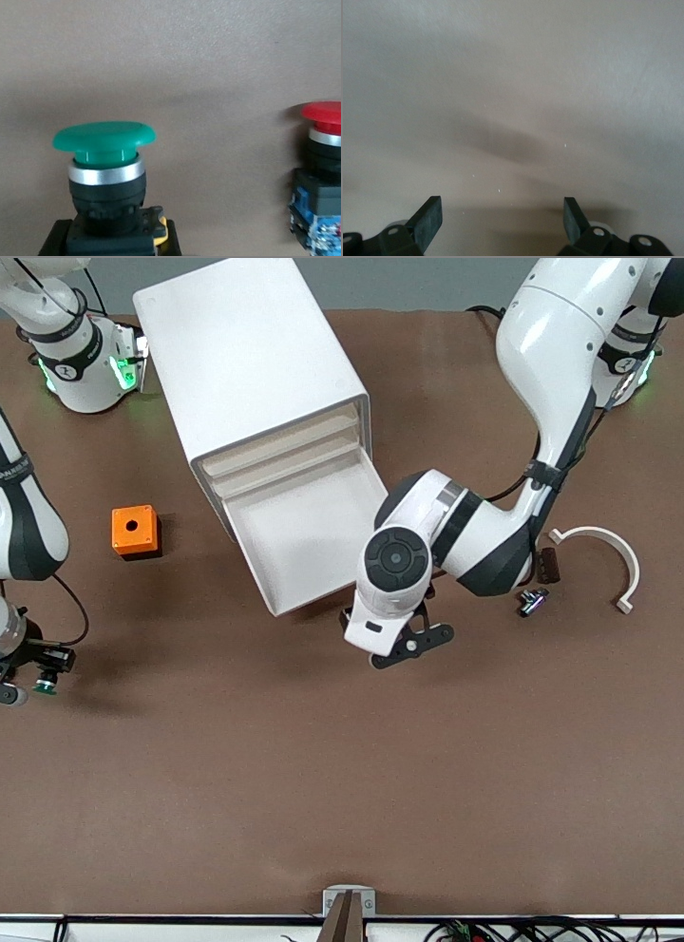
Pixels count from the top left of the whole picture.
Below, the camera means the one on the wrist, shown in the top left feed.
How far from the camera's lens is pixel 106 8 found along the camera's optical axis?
18.6cm

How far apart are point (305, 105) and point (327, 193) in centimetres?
4.8

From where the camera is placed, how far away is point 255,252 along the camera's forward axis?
0.218 m

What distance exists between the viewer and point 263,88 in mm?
201

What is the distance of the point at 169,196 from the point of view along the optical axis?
0.680 feet

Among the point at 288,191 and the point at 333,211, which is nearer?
the point at 333,211

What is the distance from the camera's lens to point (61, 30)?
186 mm

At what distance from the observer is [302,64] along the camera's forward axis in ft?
0.657

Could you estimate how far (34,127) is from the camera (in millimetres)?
194

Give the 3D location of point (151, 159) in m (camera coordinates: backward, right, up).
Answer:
(-0.203, -0.011, -0.017)

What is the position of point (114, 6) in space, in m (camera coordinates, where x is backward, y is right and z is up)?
(-0.186, -0.030, 0.064)

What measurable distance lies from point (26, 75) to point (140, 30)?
6.6 centimetres

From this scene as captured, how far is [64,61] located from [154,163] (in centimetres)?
7.5

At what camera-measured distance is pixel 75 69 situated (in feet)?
0.623

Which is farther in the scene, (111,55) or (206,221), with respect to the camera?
(206,221)

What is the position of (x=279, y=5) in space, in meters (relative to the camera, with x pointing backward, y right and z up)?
(-0.193, 0.058, 0.065)

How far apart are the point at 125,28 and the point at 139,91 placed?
1.36 inches

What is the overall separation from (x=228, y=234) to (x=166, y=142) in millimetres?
66

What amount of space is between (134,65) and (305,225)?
122 millimetres

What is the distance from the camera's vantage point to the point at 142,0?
7.34 inches
